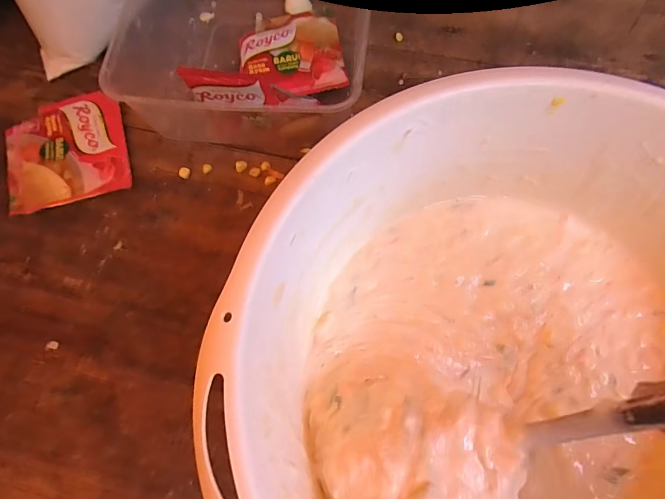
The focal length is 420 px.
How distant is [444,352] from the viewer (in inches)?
8.08

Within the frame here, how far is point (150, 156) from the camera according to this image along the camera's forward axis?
11.53 inches

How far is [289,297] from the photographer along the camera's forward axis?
18.0cm

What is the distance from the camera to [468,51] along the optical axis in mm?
313

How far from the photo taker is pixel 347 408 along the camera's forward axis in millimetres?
180

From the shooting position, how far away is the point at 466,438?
0.472ft

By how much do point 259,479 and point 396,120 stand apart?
14.6 cm

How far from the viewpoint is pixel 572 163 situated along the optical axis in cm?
21.2

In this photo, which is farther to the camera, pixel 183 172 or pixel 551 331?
pixel 183 172

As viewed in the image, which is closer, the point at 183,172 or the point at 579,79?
the point at 579,79

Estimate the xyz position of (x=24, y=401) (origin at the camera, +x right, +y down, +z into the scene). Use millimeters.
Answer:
(-175, 86, 241)

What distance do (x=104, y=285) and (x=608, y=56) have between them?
1.241 feet

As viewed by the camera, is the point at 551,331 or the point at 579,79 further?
the point at 551,331

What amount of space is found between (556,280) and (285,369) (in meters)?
0.150

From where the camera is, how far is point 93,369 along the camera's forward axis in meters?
0.246

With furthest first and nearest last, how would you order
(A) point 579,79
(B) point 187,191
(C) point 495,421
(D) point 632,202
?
(B) point 187,191, (D) point 632,202, (A) point 579,79, (C) point 495,421

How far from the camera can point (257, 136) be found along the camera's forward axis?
0.292 meters

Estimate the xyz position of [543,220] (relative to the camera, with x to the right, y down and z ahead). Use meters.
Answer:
(0.117, -0.016, 0.235)

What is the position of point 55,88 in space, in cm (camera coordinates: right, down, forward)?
(-20.5, -12.0, 31.6)

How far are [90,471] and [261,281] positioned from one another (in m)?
0.160

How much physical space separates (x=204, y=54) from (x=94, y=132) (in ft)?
0.320

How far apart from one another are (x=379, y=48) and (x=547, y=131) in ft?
0.527

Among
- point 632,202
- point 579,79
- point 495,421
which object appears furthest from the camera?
point 632,202
